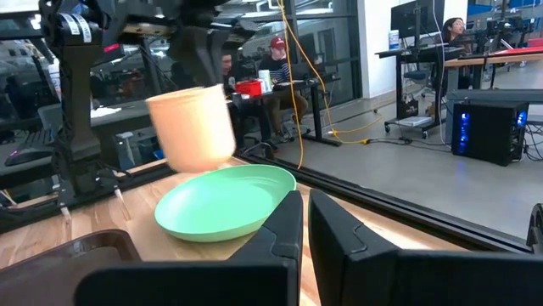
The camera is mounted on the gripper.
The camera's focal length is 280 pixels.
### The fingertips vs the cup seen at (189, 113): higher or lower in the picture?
Lower

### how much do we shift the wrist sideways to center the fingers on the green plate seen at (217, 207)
Left 12.5 cm

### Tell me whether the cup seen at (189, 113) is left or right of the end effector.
Left

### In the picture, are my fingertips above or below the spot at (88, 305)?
Above

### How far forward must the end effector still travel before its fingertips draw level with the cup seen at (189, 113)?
Around 19.2 cm

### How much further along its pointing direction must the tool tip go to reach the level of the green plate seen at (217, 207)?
Around 36.3 cm

